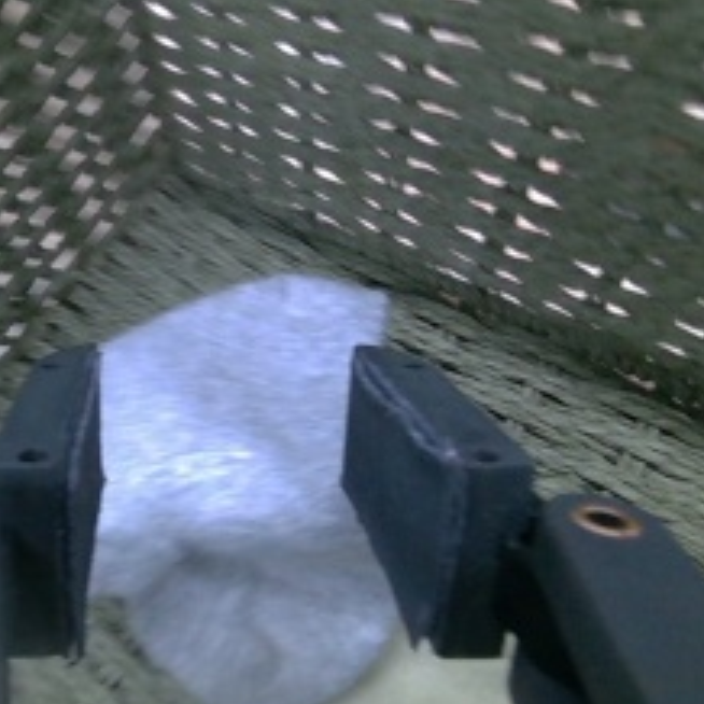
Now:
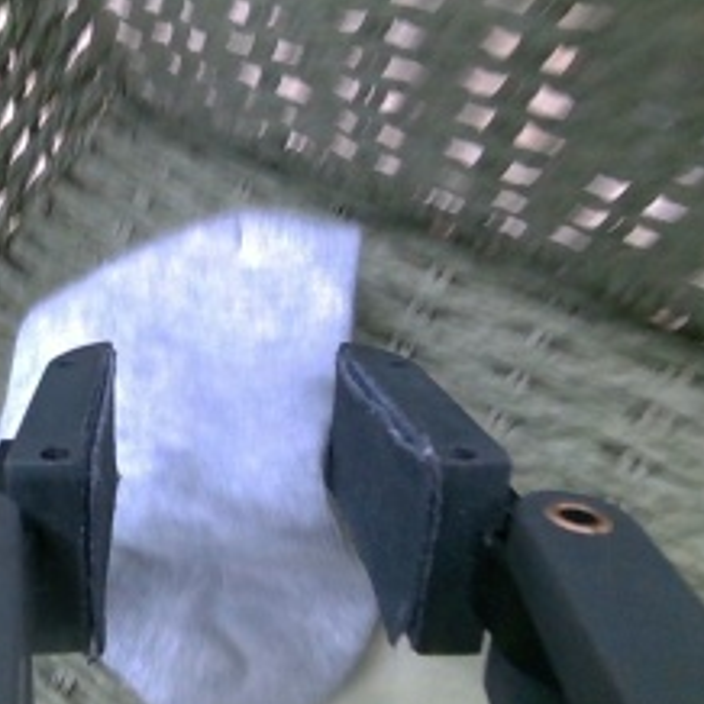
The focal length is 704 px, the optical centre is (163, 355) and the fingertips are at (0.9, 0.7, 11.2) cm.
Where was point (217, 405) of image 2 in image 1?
[272, 425]
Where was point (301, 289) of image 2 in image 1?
[339, 335]
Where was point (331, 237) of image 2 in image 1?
[361, 295]
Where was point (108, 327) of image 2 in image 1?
[172, 362]
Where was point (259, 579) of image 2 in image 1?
[294, 582]
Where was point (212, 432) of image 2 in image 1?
[270, 447]
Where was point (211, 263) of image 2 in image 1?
[261, 311]
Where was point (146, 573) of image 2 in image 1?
[193, 576]
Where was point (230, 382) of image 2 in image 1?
[281, 407]
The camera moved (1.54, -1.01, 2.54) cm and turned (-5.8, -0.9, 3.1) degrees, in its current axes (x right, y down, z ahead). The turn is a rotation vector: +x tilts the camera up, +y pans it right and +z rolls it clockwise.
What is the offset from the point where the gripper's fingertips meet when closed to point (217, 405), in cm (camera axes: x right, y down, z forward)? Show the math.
Match in image 1: (272, 425)
Lens distortion: small
With the camera's turn undone = (272, 425) rotated by (5.8, 0.9, -3.1) degrees = (285, 347)
Disparity in x = 285 − 217 = 68 px
Pixels from centre = 285 − 163 = 122 px
Depth = (focal length × move right − pixels from centre × move ahead) ÷ disparity = (704 × 1.54 − 122 × 2.54) ÷ 68 = (1084.16 − 309.88) ÷ 68 = 774.28 ÷ 68 = 11.4 cm
Right of the camera = (x − centre x) × depth ÷ focal length = (217 − 163) × 11.4 ÷ 704 = 0.9 cm
Down from the camera = (y − centre y) × depth ÷ focal length = (405 − 355) × 11.4 ÷ 704 = 0.8 cm
From the fingertips = (right, down, depth) − fingertips = (0.9, 0.8, 11.4) − (0.9, 0.7, 11.2) = (0.0, 0.1, 0.2) cm
Would closing now pinch that exact spot? yes
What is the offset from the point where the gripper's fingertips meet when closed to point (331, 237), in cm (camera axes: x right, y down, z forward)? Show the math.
Match in image 1: (361, 295)
Lens distortion: small
With the camera's turn undone = (361, 295) rotated by (5.8, 0.9, -3.1) degrees = (370, 211)
Disparity in x = 370 − 331 = 39 px
Pixels from centre = 370 − 163 = 207 px
Depth = (focal length × move right − pixels from centre × move ahead) ÷ disparity = (704 × 1.54 − 207 × 2.54) ÷ 39 = (1084.16 − 525.78) ÷ 39 = 558.38 ÷ 39 = 14.3 cm
Right of the camera = (x − centre x) × depth ÷ focal length = (331 − 163) × 14.3 ÷ 704 = 3.4 cm
Down from the camera = (y − centre y) × depth ÷ focal length = (237 − 355) × 14.3 ÷ 704 = -2.4 cm
From the fingertips = (right, down, depth) − fingertips = (3.4, -2.4, 14.3) − (0.9, 0.7, 11.2) = (2.5, -3.1, 3.1) cm
Would closing now pinch that exact spot? no
